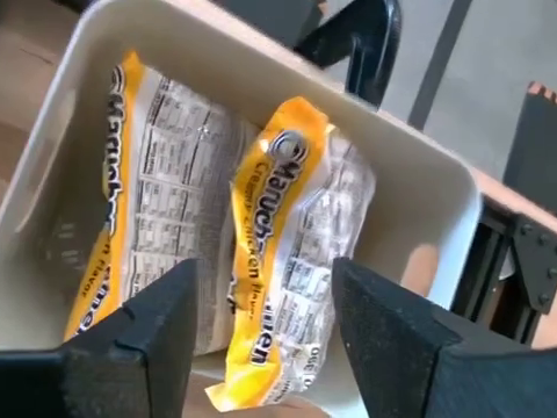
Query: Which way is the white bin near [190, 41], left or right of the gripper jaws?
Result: left
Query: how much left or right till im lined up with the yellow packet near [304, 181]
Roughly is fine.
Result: right: 2 centimeters
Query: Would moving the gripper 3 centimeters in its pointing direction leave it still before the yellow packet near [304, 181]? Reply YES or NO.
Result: YES
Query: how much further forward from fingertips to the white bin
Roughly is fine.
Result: 7 centimeters
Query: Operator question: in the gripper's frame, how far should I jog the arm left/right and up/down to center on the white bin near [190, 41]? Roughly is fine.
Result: left: 3 centimeters / up: 7 centimeters
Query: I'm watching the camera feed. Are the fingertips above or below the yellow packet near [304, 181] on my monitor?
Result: below
